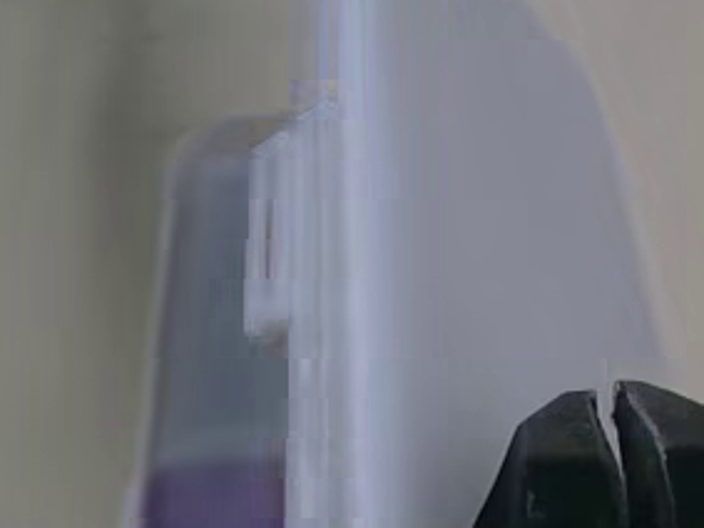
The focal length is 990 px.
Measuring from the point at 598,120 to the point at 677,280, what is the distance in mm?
52

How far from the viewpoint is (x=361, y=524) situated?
9.5 centimetres

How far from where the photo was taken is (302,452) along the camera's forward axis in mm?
105

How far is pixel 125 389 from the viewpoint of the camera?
21.0 centimetres

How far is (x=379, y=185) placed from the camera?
0.125m

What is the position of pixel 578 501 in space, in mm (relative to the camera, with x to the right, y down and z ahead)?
(16, 17, 69)

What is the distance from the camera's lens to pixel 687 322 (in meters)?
0.208

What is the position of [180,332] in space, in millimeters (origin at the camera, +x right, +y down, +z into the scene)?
(-35, 15, 214)

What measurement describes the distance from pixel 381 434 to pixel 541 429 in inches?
1.04

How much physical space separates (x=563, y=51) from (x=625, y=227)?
6.4cm

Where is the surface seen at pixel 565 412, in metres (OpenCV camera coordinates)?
(0.018, 0.013, 0.082)

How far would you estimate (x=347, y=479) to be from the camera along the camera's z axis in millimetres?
98

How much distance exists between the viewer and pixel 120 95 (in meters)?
0.268

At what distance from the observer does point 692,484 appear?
2.67 inches

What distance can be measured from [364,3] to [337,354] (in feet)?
0.187

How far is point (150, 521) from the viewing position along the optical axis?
18.5 cm
